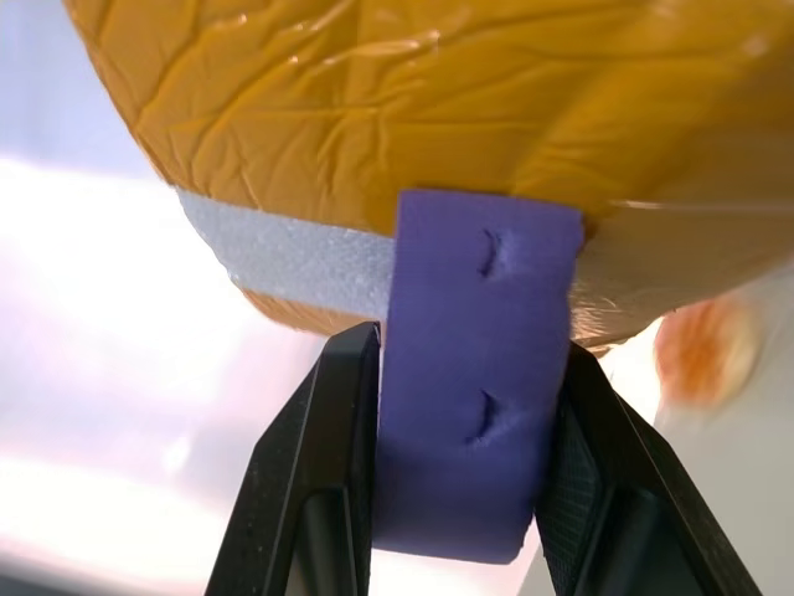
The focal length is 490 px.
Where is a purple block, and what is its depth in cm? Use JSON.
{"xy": [478, 328], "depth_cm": 6.6}
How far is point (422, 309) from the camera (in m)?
0.066
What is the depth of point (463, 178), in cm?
6.6
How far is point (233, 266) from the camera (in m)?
0.111
